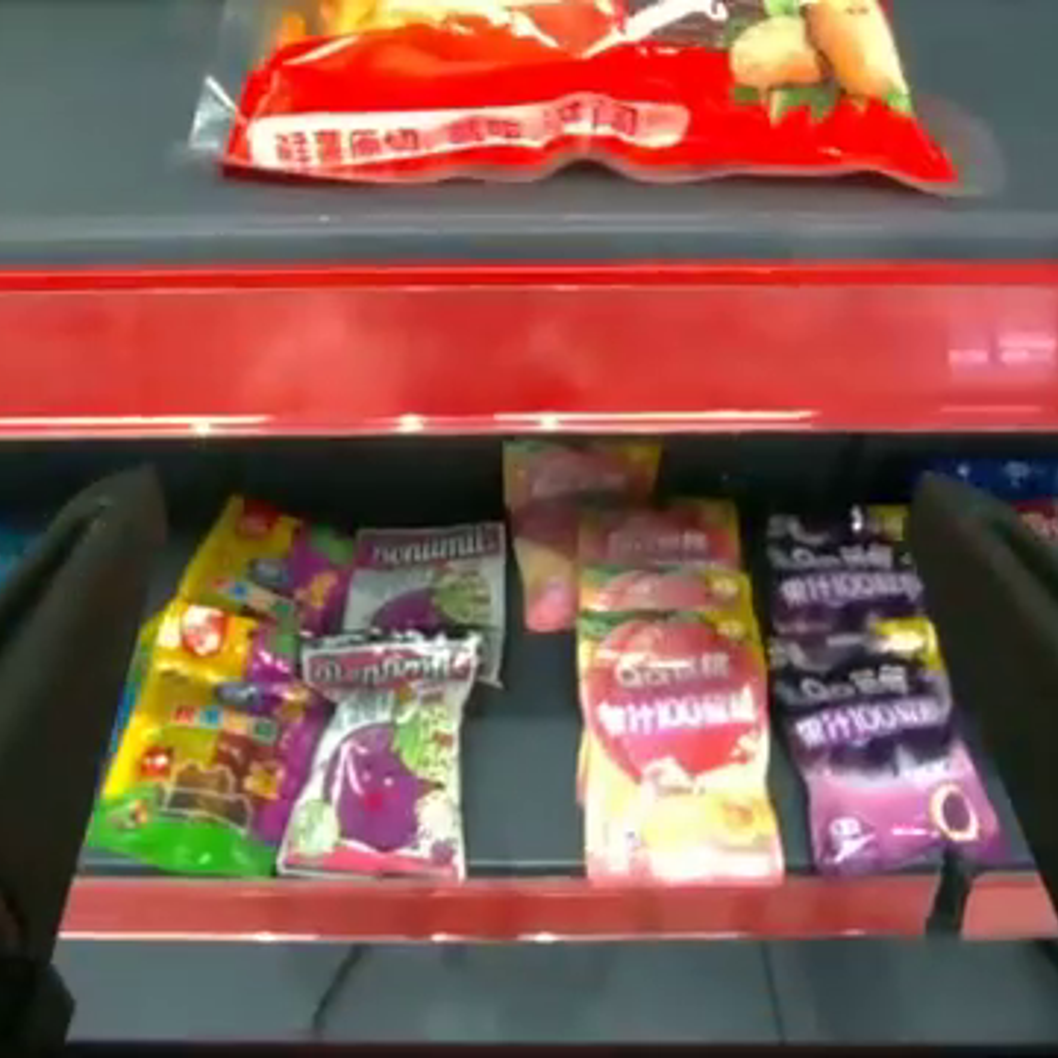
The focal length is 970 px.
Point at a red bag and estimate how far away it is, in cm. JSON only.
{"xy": [427, 89], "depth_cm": 25.0}
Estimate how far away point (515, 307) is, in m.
0.26
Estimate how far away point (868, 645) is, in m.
0.62
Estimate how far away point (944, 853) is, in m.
0.54
